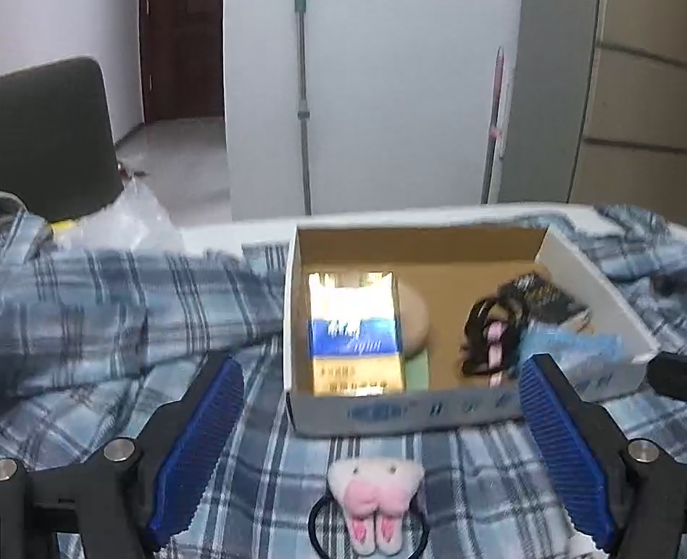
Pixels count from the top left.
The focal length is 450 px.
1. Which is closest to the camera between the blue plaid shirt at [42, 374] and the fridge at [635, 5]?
It looks like the blue plaid shirt is nearer.
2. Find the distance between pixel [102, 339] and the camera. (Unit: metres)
That's 0.266 metres.
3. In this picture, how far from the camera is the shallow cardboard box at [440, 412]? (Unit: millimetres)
That's 242 millimetres.
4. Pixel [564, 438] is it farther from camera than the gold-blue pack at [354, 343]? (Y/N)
N.
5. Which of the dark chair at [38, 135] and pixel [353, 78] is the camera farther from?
That would be pixel [353, 78].
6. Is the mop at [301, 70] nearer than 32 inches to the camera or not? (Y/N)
N.
